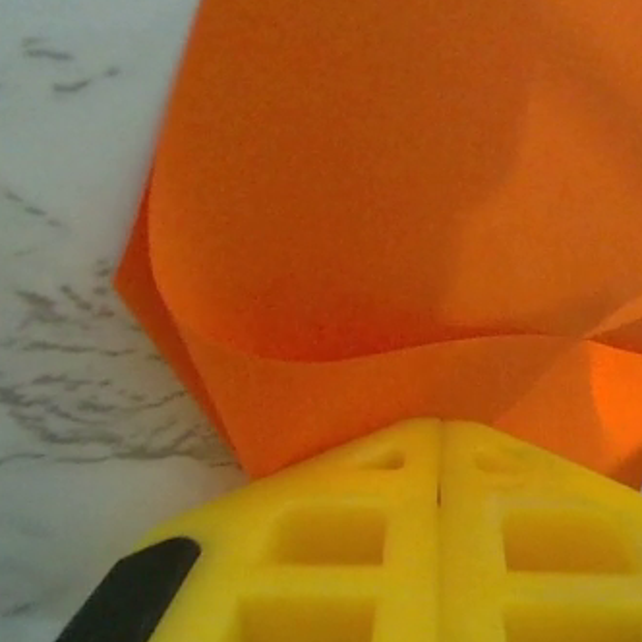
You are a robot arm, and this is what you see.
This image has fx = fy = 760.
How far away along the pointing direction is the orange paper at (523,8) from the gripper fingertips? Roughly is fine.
0.01 metres
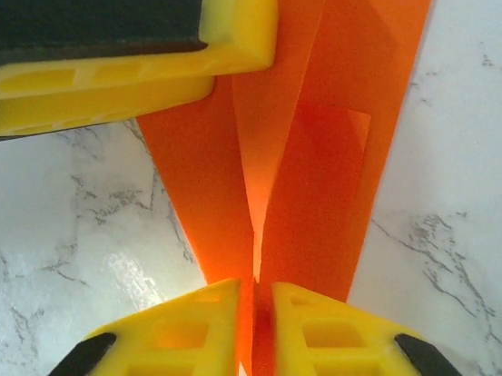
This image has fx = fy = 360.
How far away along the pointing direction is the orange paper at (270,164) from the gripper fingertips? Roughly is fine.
0.02 metres
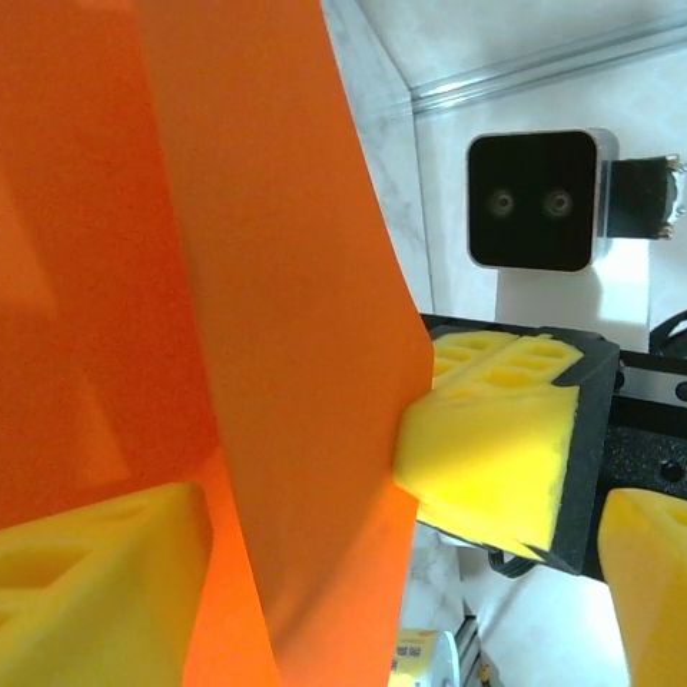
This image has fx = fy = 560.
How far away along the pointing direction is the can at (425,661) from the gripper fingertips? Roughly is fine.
0.15 metres
